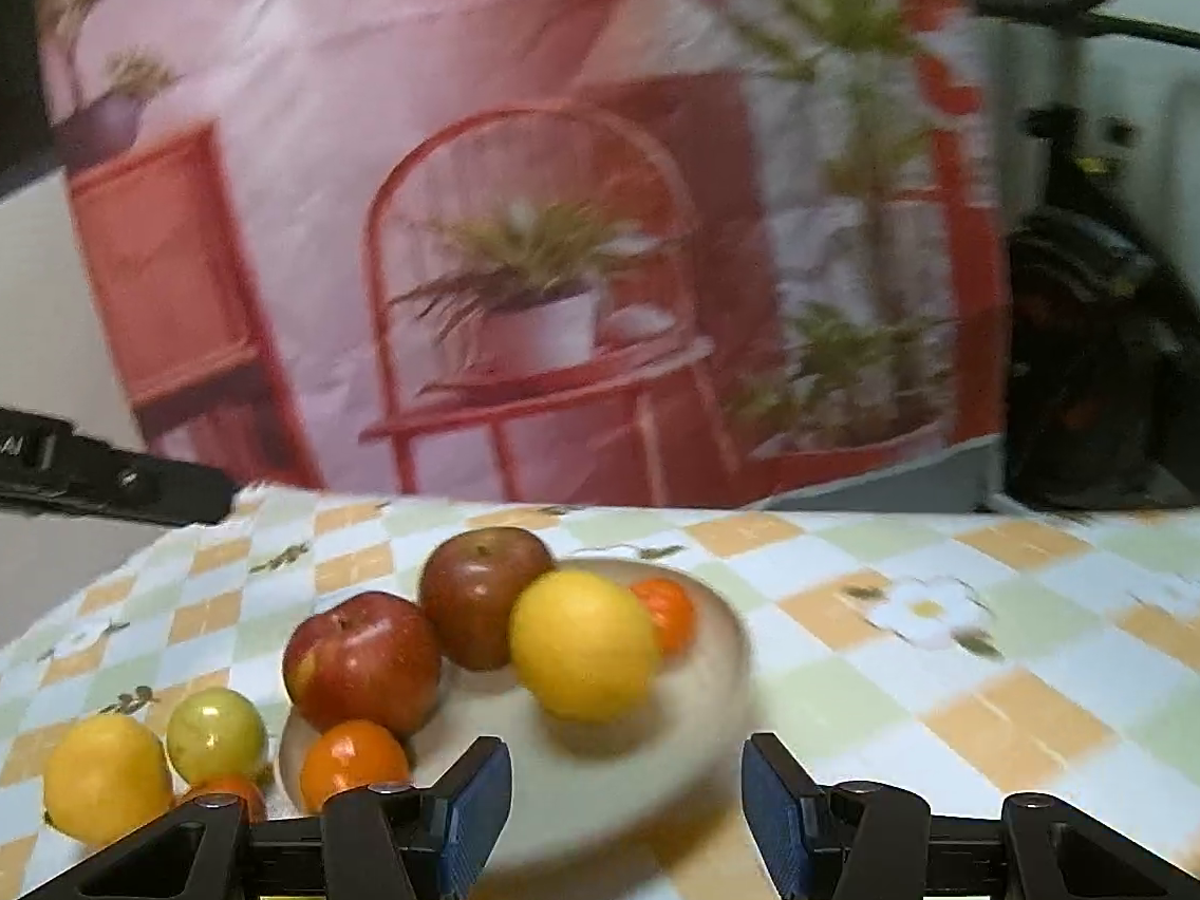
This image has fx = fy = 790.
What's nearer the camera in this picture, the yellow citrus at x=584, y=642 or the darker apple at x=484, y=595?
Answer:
yellow citrus
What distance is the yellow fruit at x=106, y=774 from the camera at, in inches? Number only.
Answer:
10.3
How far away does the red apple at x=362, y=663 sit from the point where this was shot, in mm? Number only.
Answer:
285
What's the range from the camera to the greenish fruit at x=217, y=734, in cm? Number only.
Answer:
28.7
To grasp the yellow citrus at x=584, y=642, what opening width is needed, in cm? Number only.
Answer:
5.7
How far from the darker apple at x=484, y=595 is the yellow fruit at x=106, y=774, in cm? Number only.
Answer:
18.0
